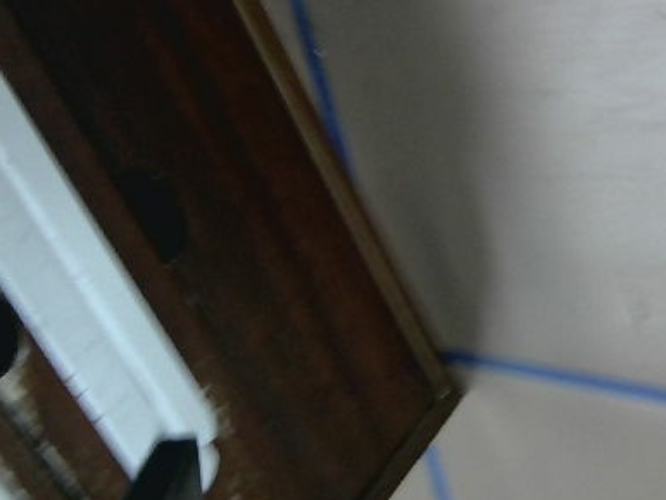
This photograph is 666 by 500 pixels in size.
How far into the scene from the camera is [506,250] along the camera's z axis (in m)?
0.36

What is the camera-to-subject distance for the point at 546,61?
11.99 inches

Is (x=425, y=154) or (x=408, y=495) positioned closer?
(x=425, y=154)

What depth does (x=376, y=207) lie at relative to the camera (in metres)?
0.40

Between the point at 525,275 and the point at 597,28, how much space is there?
4.80 inches

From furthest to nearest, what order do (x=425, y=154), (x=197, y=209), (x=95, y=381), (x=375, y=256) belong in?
(x=375, y=256), (x=425, y=154), (x=197, y=209), (x=95, y=381)

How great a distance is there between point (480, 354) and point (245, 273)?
13.8cm

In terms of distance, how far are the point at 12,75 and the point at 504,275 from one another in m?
0.22

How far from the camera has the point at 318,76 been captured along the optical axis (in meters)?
0.37

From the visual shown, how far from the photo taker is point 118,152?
309 millimetres

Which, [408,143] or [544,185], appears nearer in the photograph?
[544,185]

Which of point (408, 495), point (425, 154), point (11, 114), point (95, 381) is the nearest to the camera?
point (11, 114)

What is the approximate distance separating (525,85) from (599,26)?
39mm

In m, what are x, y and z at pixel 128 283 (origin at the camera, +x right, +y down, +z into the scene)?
(-0.068, 0.011, 0.275)

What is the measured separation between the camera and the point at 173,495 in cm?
12.7

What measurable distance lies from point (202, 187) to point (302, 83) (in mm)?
79

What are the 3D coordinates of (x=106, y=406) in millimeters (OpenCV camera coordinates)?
(-77, 53, 280)

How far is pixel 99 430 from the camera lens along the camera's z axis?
287 mm

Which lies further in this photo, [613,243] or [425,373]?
[425,373]

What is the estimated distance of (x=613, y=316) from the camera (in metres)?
0.35

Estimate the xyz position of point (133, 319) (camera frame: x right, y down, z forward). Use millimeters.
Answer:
(-66, 23, 275)

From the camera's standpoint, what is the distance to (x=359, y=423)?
376mm

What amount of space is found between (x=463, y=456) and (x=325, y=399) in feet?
0.45
